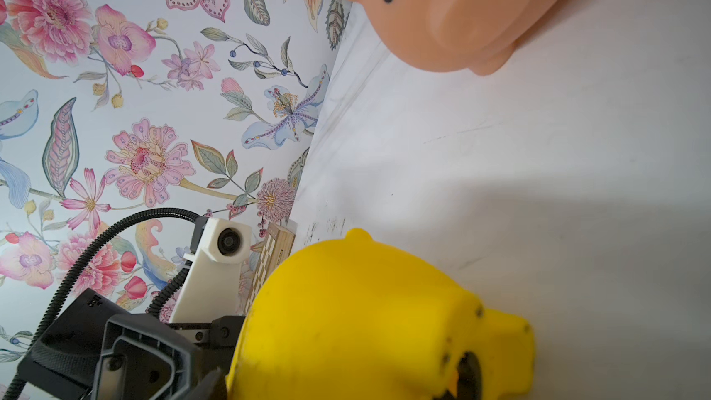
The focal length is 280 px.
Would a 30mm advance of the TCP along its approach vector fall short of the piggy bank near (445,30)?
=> Yes
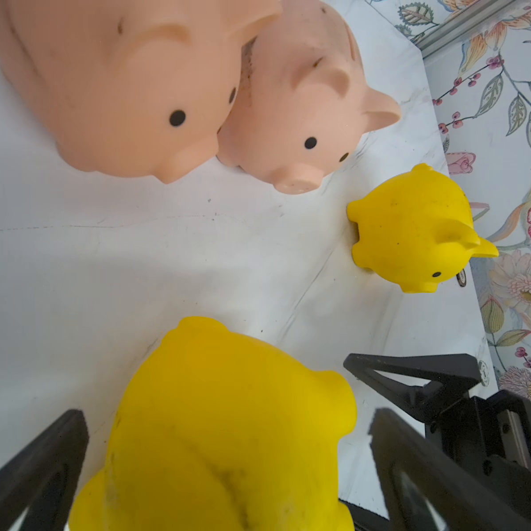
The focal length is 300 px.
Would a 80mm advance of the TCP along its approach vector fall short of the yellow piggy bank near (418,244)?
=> Yes
